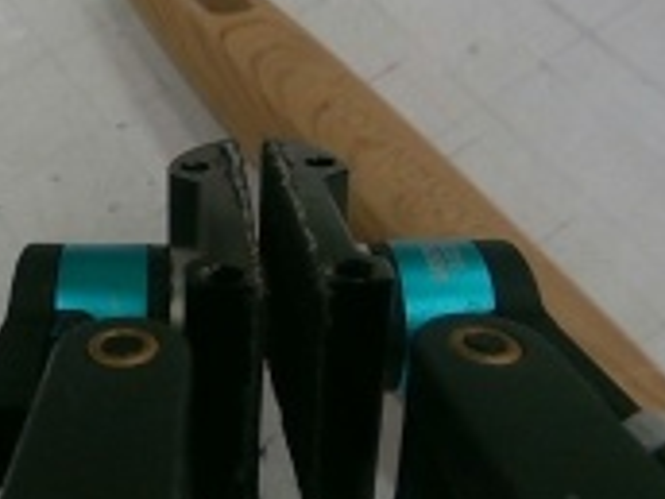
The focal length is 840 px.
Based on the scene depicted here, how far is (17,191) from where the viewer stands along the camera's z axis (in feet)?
0.438

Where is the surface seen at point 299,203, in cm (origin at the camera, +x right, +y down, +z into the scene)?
(-0.4, -0.5, 8.6)

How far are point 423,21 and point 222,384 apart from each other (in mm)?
103

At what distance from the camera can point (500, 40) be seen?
0.158 meters

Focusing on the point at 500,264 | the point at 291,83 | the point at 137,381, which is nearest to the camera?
the point at 137,381

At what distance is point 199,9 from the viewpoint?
5.37 inches

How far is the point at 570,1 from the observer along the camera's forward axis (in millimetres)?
163

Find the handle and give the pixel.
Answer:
(311, 98)

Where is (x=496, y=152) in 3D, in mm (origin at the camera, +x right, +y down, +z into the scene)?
(26, -16, 147)

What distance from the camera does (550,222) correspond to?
0.466 ft

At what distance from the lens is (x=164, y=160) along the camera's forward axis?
13.9cm

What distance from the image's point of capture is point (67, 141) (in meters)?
0.139

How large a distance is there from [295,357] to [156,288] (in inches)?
0.59

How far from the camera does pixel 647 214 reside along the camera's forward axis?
0.145 meters

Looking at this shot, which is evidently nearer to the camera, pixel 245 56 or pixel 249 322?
pixel 249 322

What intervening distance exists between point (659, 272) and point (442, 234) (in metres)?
0.053

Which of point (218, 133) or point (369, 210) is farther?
point (218, 133)
